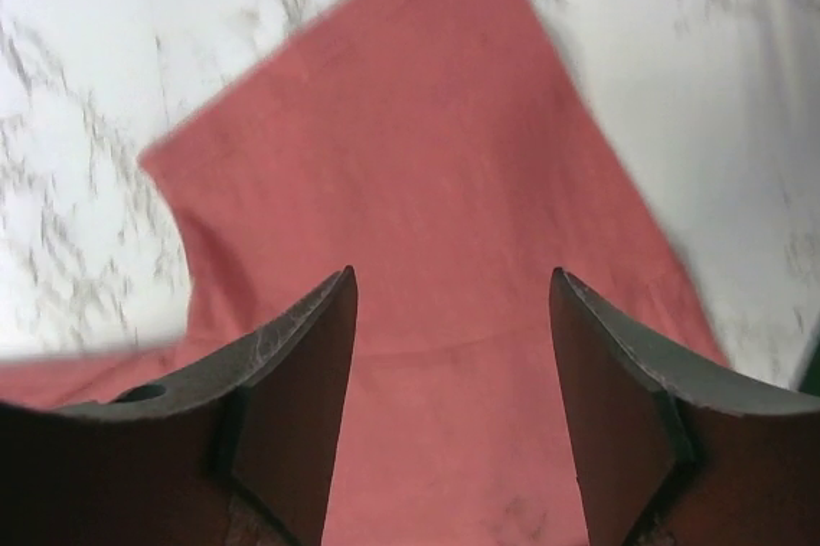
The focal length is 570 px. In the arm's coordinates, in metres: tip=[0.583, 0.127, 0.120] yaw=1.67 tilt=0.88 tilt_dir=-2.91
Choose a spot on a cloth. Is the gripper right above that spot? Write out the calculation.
Cloth: pixel (418, 144)
Where the gripper would land: (490, 256)
Error right in the image ~ -0.031 m
Error up in the image ~ 0.049 m
Image right, in the arm's axes = (cos(yaw), sin(yaw)) = (cos(1.67), sin(1.67)) = (-0.099, 0.995)
Image up, in the arm's axes = (-sin(yaw), cos(yaw)) = (-0.995, -0.099)
Move = error right * image right + error up * image up = -0.031 * (-0.099, 0.995) + 0.049 * (-0.995, -0.099) = (-0.046, -0.036) m
Goal = tip + move = (0.583, 0.127) + (-0.046, -0.036) = (0.537, 0.091) m
Distance to move = sqrt((-0.046)**2 + (-0.036)**2) = 0.058 m
Lined up (within 0.02 m)? 0.058 >= 0.02, so no
